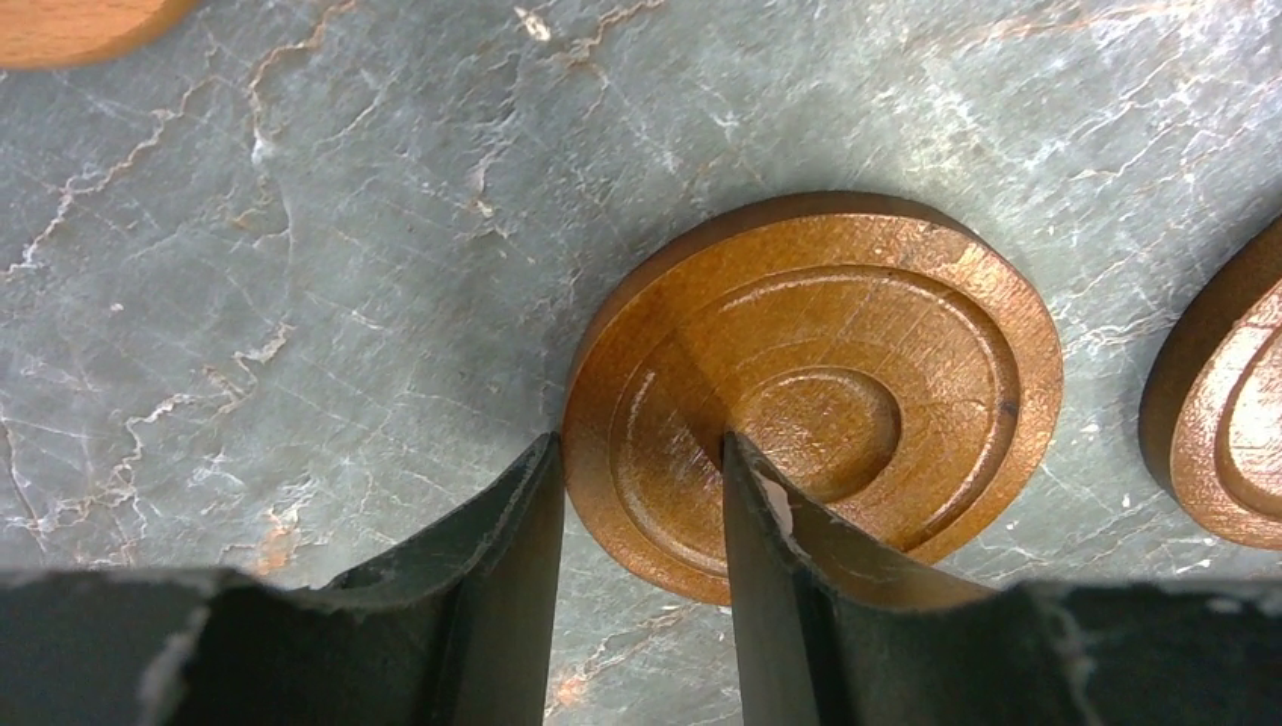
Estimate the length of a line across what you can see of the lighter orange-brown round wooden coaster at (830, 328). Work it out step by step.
Physical size ≈ 10.4 cm
Edges: (564, 438), (1056, 339)
Apparent size = sqrt((1056 - 564)^2 + (438 - 339)^2) = 502 px
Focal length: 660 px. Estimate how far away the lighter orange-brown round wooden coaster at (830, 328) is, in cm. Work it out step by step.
Depth = focal length * physical size / apparent size = 660 * 10.4 / 502 = 13.7 cm
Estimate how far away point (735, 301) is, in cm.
12.6
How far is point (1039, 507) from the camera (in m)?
0.17
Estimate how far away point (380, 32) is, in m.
0.11
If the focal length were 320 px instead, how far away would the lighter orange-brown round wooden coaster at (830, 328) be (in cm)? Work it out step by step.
Depth = focal length * physical size / apparent size = 320 * 10.4 / 502 = 6.6 cm
